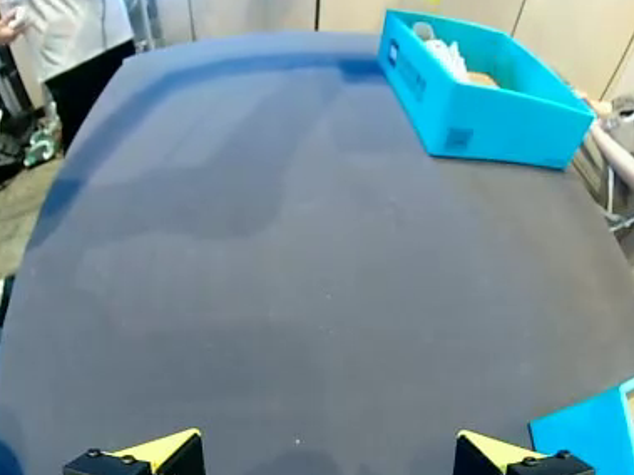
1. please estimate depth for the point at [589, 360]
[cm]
33.1 cm
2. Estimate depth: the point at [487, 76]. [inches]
30.0 in
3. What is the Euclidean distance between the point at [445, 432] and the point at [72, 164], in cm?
70.2 cm
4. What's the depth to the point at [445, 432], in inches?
11.2 in
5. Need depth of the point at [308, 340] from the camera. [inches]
13.5 in
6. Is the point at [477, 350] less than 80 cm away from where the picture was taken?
Yes
